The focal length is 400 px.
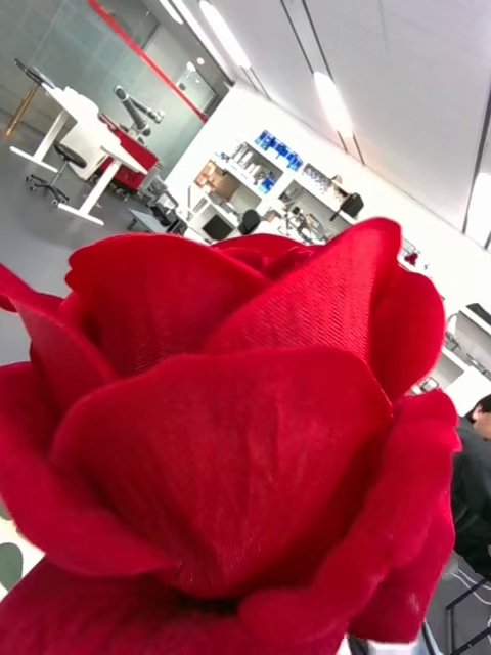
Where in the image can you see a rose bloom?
(234, 440)

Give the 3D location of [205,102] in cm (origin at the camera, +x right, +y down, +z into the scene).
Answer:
(-54.8, -322.9, 571.3)

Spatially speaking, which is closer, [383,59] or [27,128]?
[383,59]

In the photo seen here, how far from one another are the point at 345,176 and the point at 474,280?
209.5 centimetres

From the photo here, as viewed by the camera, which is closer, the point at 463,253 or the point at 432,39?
the point at 432,39

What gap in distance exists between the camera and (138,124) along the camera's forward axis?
508.8cm

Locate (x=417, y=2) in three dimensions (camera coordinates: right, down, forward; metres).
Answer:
(1.183, -2.209, 2.692)

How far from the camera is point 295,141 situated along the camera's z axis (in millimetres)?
5463

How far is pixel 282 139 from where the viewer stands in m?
5.49

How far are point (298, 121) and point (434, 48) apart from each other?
9.045 ft

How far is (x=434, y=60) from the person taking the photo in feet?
9.87

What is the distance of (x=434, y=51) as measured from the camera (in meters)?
2.94

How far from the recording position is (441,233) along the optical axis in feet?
16.33

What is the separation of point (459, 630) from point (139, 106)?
5982mm

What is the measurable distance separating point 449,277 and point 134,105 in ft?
14.52

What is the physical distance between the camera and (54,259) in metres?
3.15

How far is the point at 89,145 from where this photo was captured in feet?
13.90
